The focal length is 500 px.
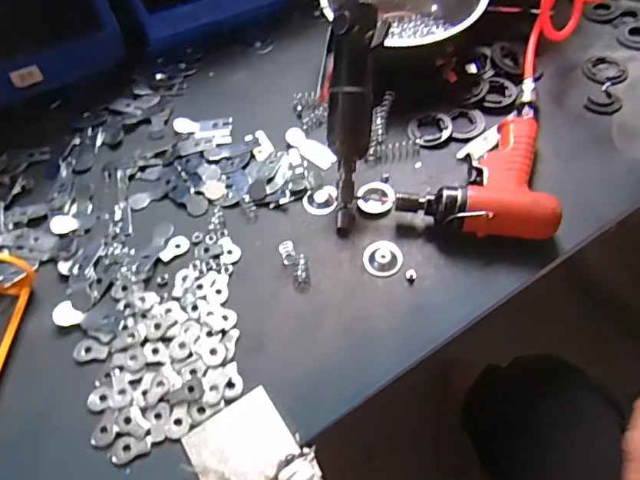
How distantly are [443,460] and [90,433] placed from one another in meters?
0.675

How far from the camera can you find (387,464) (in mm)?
857

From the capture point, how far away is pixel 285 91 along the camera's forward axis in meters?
0.584

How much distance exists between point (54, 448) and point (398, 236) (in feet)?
1.091

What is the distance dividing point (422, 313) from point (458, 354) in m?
0.530

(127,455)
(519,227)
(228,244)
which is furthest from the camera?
(228,244)

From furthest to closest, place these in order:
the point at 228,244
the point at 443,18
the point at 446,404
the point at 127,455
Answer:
the point at 446,404, the point at 443,18, the point at 228,244, the point at 127,455

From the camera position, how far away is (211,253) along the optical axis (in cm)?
46.7

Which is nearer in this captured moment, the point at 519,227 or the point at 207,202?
the point at 519,227

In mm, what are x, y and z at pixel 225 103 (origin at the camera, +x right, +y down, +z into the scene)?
(-111, -159, 582)

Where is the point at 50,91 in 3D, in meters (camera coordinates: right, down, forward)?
(-0.298, -0.164, 0.550)

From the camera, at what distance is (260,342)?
418mm

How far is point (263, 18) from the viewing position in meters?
0.660

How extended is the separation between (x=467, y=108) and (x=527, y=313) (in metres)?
0.677

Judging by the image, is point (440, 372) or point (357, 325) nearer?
point (357, 325)

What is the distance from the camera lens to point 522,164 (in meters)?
0.458

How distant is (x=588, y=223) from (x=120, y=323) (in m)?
0.429

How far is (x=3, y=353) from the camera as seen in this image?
0.424 metres

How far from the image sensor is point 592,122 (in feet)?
1.687

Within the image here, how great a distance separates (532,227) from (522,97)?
16.9 cm

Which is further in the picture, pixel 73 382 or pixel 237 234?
pixel 237 234

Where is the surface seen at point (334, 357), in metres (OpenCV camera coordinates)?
(0.012, 0.096, 0.407)

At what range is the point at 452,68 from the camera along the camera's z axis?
0.572 metres
